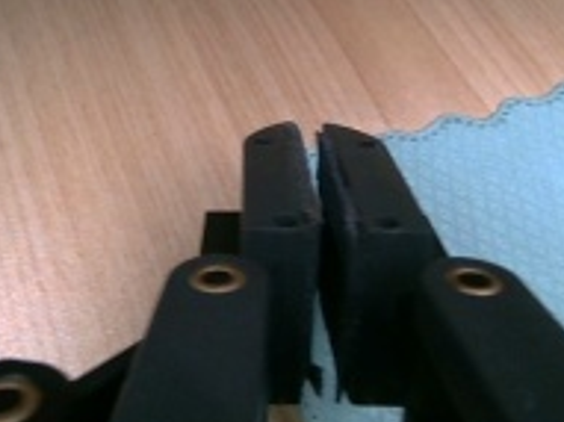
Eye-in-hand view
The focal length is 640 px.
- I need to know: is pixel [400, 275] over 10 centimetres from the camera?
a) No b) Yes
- a
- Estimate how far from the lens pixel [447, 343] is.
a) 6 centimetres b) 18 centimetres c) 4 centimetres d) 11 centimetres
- a
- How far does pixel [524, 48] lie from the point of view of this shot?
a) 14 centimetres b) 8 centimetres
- a
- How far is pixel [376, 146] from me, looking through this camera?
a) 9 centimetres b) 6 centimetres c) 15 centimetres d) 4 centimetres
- a
